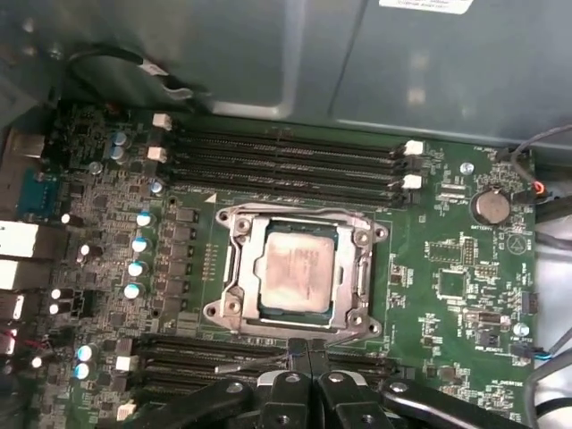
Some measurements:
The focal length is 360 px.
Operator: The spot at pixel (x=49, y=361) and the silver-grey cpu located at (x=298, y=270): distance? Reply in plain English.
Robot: 5.9 inches or so.
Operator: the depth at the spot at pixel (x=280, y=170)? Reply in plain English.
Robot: Roughly 8.4 inches.
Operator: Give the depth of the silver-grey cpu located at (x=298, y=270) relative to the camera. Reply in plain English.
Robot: 7.9 inches, roughly.
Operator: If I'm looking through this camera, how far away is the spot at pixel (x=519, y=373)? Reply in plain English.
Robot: Maybe 8.0 inches.
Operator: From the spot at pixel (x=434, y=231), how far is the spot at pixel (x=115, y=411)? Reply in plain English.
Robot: They're about 8.3 inches apart.
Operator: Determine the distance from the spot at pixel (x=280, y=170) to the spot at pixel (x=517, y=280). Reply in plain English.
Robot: I get 6.2 inches.
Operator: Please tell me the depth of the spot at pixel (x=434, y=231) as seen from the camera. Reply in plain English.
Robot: I'd estimate 8.4 inches.
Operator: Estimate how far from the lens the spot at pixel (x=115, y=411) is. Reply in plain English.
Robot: It's about 7.7 inches away.
